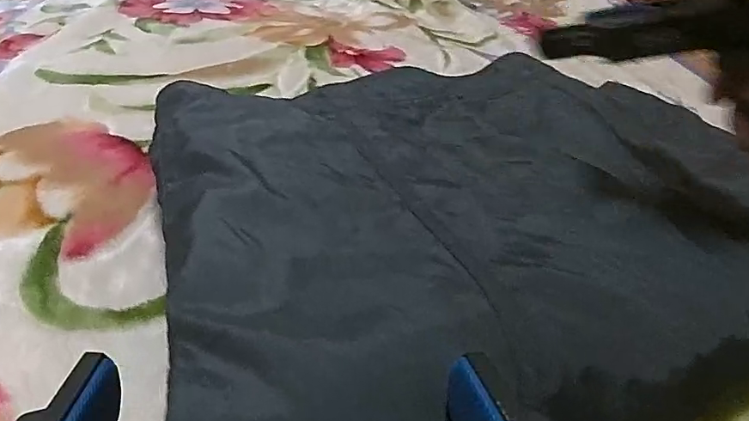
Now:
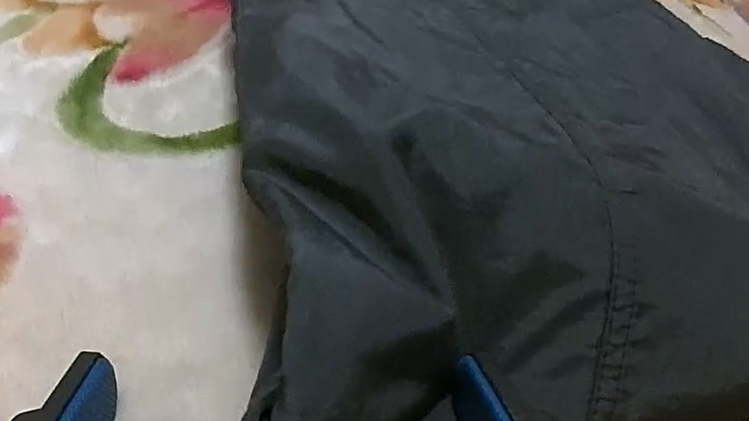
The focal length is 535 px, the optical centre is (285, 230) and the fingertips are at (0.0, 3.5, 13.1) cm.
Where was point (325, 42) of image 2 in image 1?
[237, 213]
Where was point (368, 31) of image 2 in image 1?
[274, 190]
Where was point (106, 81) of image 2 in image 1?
[57, 260]
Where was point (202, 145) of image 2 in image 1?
[152, 314]
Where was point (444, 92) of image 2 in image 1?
[344, 241]
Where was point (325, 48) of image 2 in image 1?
[237, 219]
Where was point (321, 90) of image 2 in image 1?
[236, 262]
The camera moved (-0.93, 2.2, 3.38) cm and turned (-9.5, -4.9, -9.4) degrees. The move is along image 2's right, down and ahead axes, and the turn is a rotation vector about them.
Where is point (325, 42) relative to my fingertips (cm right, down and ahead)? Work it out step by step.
Match in image 1: (237, 213)
Lens distortion: too large to triangulate
Estimated depth ≈ 16.4 cm
Right of the camera ≈ 1.3 cm
Down from the camera ≈ -6.0 cm
From the fingertips = (right, down, depth) - fingertips = (1.3, -6.0, 16.4) - (0.0, 3.5, 13.1) = (1.3, -9.5, 3.3) cm
Between the fingers? no
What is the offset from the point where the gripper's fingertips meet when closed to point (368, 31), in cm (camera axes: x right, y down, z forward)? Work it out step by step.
Match in image 1: (274, 190)
Lens distortion: too large to triangulate
Estimated depth ≈ 18.6 cm
Right of the camera ≈ 3.0 cm
Down from the camera ≈ -7.3 cm
From the fingertips = (right, down, depth) - fingertips = (3.0, -7.3, 18.6) - (0.0, 3.5, 13.1) = (3.0, -10.8, 5.5) cm
Between the fingers? no
